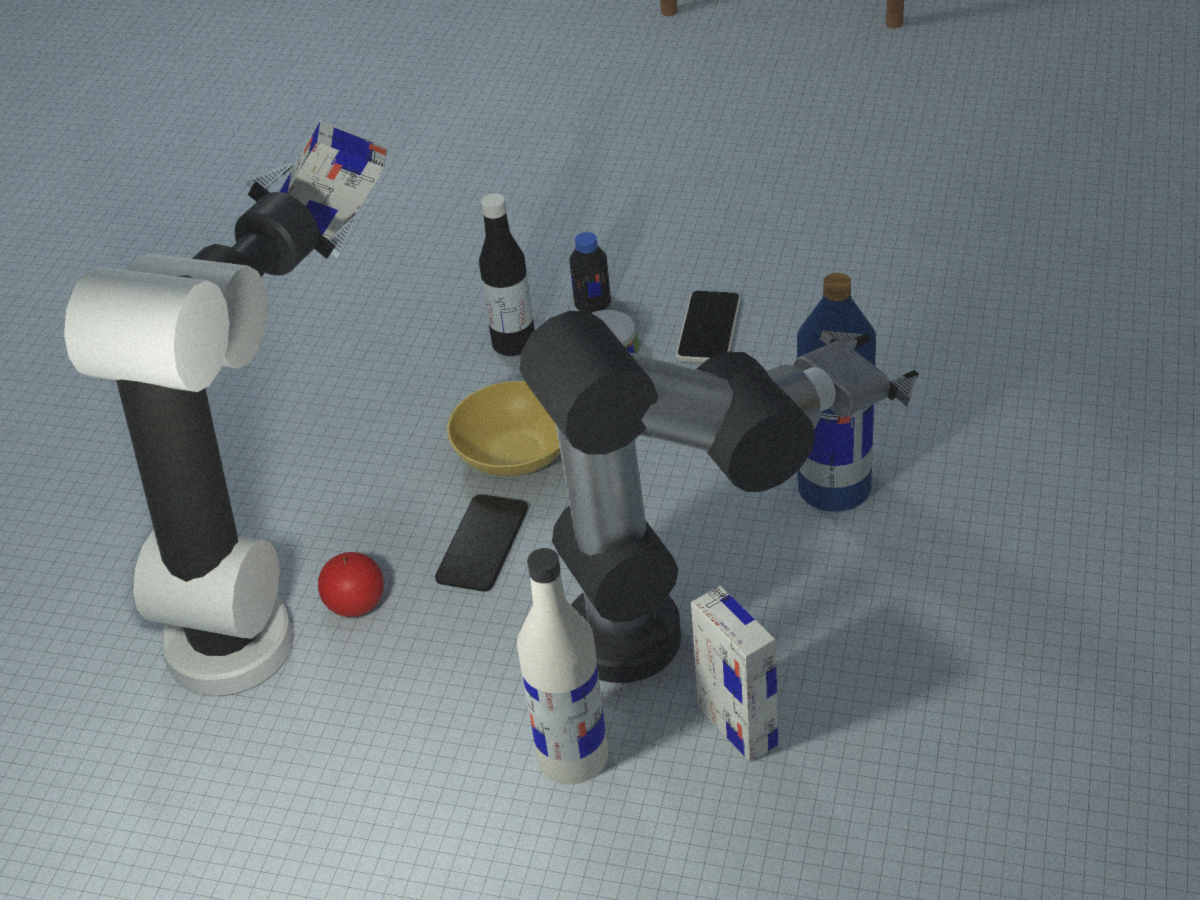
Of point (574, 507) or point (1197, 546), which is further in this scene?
point (1197, 546)

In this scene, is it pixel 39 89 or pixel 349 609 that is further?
pixel 39 89

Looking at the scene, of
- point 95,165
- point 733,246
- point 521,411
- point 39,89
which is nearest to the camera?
point 521,411

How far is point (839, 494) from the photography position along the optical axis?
2.066 meters

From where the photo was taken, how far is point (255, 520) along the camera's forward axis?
2.156m

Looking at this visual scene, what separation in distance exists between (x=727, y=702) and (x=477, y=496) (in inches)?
18.96

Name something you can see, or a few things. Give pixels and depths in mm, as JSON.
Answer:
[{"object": "bottle", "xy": [561, 679], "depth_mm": 1713}]

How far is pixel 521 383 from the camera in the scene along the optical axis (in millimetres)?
2228

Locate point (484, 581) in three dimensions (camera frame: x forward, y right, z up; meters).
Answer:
(2.039, -0.134, -0.153)

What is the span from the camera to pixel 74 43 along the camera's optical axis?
10.067 feet

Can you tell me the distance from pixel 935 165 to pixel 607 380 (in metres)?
1.126

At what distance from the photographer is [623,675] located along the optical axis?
1908 mm

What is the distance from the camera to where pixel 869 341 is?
1.938 meters

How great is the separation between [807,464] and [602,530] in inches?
14.31

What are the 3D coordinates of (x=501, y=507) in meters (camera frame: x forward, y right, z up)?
(2.126, -0.119, -0.070)

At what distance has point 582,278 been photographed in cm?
236.1

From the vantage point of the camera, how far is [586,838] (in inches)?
70.02

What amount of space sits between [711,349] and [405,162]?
675mm
